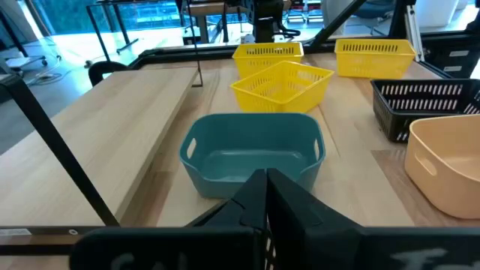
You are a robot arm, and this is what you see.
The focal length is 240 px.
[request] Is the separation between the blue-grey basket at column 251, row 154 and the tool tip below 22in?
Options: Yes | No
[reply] Yes
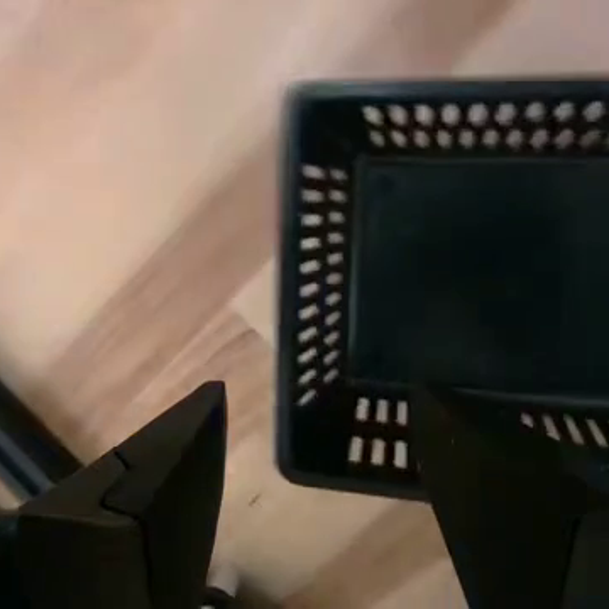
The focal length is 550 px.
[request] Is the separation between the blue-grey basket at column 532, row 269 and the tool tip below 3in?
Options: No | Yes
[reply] No
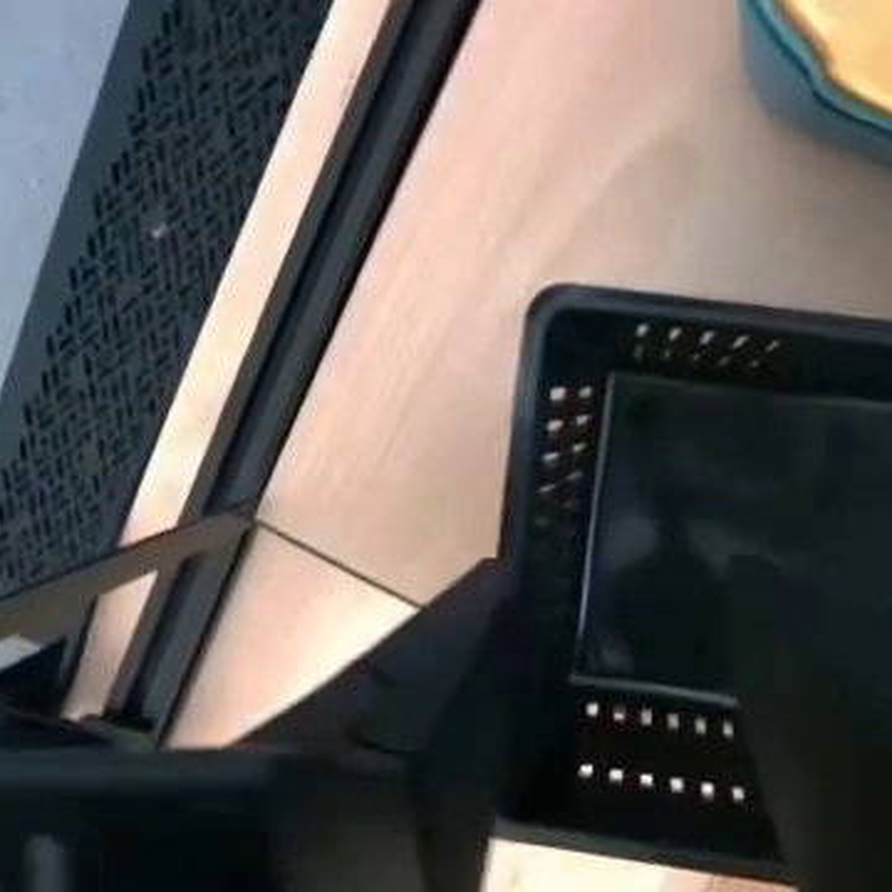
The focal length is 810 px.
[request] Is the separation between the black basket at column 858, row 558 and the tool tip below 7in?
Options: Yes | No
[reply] Yes
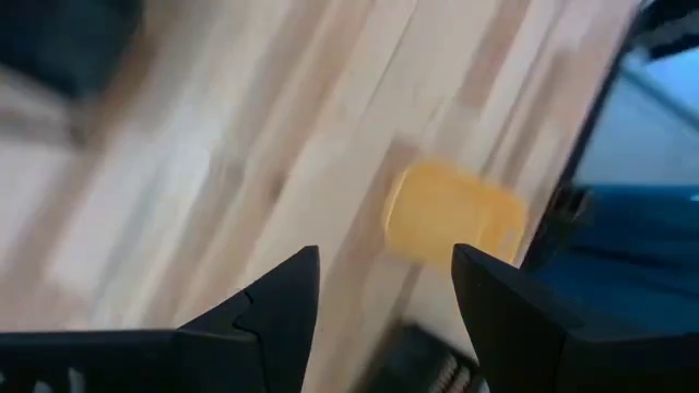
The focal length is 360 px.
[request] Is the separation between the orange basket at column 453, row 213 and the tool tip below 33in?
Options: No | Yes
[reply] Yes
